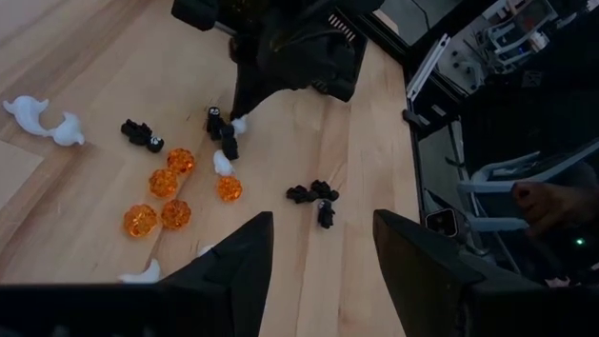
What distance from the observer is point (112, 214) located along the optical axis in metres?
0.227

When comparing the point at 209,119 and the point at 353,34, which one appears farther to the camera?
the point at 353,34

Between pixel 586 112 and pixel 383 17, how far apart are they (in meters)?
1.165

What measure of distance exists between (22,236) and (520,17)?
4427mm

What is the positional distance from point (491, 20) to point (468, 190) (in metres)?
3.283

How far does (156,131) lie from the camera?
27.7 cm

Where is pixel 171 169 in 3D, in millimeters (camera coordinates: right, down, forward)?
(-110, 1, 266)

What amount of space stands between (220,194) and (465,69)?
155.25 inches

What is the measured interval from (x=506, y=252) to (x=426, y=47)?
111.9cm

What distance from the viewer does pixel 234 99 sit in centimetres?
31.8

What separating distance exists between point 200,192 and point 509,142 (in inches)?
73.67

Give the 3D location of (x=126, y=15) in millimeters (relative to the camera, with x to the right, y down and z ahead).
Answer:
(-178, -157, 316)

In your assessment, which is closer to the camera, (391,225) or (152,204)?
(391,225)

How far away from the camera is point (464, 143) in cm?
251.2

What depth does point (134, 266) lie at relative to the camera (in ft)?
0.723

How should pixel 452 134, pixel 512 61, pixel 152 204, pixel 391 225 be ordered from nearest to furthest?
1. pixel 391 225
2. pixel 152 204
3. pixel 452 134
4. pixel 512 61

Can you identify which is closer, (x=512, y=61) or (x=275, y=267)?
(x=275, y=267)

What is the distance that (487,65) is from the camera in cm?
350.6

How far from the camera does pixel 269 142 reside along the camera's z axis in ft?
1.156

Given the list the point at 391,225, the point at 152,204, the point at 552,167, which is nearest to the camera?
the point at 391,225

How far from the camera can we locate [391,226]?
96 mm

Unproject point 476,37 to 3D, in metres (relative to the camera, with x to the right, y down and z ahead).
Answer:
(2.185, -1.615, 3.780)

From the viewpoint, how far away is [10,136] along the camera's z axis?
0.212 metres
